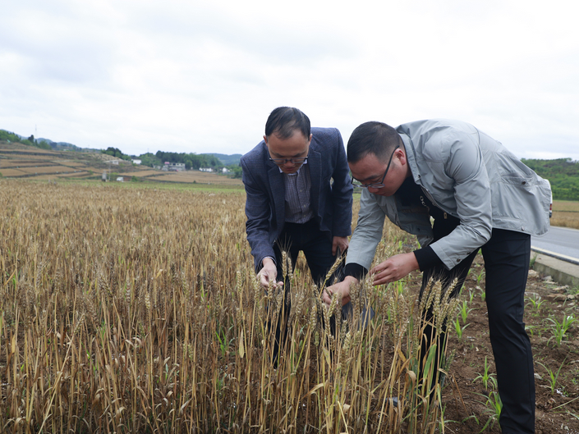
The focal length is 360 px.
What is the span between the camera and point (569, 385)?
2269mm

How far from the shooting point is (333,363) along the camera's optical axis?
151 centimetres

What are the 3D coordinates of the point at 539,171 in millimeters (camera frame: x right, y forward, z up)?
(54488, 75939, 10039)

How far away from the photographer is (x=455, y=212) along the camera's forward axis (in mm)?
2008

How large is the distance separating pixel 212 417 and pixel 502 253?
1624 mm

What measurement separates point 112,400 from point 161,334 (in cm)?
39

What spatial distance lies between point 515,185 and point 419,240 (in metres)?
0.79

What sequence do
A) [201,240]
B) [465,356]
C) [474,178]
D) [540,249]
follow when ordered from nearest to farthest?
[474,178], [465,356], [201,240], [540,249]

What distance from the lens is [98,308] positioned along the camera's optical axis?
2.58 m

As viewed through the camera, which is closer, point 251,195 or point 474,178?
point 474,178

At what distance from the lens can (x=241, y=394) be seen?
1.65 meters

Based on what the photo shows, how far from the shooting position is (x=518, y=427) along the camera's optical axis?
166 centimetres

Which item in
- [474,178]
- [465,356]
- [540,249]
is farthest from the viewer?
[540,249]

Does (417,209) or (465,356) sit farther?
(465,356)

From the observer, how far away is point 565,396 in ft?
7.07

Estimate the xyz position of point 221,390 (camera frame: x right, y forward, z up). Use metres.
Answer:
(-0.32, 1.68, -0.81)

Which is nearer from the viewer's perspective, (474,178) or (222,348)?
(474,178)

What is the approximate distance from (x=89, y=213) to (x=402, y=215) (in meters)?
7.36

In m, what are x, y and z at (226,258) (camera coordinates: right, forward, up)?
(-0.65, 3.69, -0.42)

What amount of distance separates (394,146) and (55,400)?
6.59 ft

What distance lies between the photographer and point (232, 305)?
7.56 feet

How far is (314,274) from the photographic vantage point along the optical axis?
299 cm

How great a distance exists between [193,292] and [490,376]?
1.96 metres
